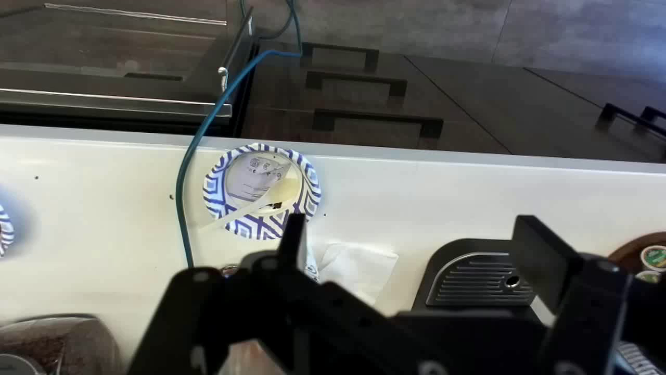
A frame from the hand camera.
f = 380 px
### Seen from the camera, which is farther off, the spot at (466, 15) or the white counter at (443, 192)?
spot at (466, 15)

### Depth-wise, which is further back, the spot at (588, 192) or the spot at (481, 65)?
spot at (481, 65)

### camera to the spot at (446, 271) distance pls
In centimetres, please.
57.2

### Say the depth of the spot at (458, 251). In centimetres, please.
56.7

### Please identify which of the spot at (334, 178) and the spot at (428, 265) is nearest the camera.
spot at (334, 178)

